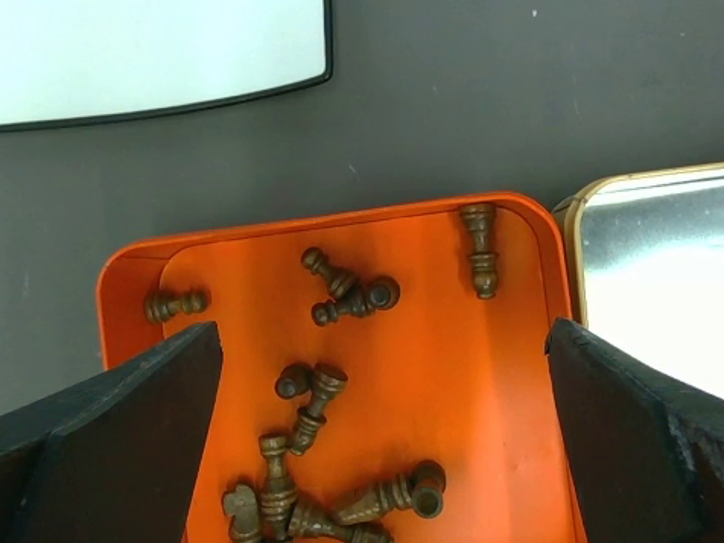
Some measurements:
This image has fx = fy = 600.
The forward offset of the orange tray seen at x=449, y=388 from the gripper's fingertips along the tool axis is 5 cm.
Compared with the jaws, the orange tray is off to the right.
